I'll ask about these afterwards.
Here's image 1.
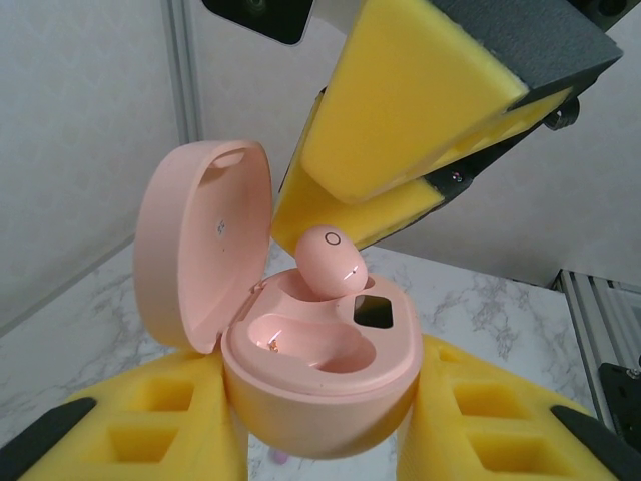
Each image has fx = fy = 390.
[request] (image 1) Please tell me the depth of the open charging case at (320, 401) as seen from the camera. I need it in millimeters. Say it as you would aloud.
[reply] Sixty millimetres.
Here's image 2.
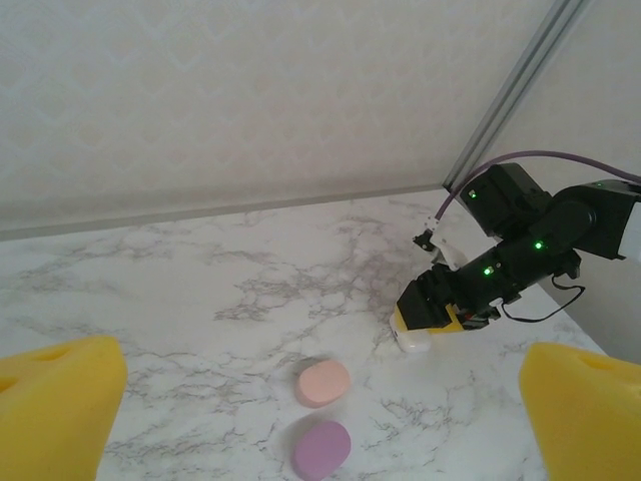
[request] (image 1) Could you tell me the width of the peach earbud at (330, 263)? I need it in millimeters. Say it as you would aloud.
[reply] Fifteen millimetres.
